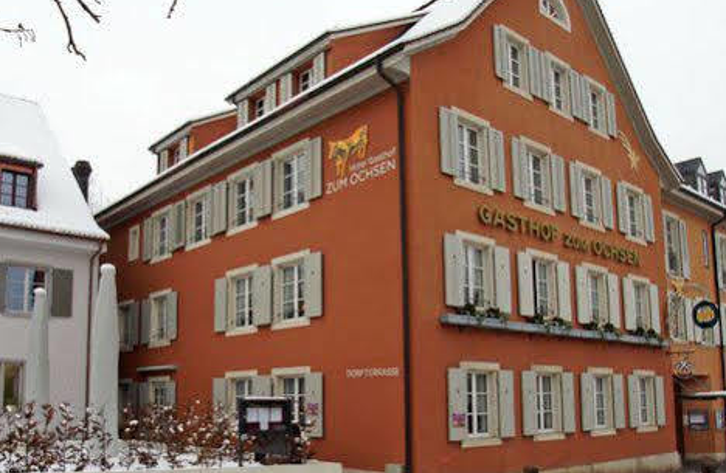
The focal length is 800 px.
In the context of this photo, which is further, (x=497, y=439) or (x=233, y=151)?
(x=233, y=151)

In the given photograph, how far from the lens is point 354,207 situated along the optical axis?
1806cm

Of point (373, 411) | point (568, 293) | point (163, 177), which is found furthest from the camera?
point (163, 177)

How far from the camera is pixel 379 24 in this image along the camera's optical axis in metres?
20.0

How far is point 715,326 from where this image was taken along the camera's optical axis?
30.7 m

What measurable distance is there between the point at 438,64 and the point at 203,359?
10263mm

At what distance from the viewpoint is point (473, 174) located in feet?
62.5

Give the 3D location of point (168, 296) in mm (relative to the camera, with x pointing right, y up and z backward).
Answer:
(-6021, -1868, -24337)

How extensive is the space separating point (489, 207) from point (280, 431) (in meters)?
7.40

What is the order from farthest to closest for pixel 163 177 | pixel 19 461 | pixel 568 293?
pixel 163 177, pixel 568 293, pixel 19 461

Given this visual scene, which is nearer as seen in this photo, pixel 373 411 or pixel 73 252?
pixel 373 411

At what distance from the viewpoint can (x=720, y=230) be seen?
108 ft

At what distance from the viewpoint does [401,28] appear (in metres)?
20.0

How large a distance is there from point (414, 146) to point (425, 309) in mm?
3439

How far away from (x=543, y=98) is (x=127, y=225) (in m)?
15.2

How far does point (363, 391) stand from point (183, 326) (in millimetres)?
8456

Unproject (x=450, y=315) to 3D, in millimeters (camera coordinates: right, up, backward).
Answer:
(1805, -1652, -16853)

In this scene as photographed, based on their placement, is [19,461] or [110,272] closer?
[19,461]

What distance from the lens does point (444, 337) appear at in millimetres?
16781

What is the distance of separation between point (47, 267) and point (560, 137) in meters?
15.1

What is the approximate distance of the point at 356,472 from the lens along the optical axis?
1667cm

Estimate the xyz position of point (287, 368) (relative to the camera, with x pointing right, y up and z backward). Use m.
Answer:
(-1.79, -3.13, -18.83)

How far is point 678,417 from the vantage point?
2838 cm
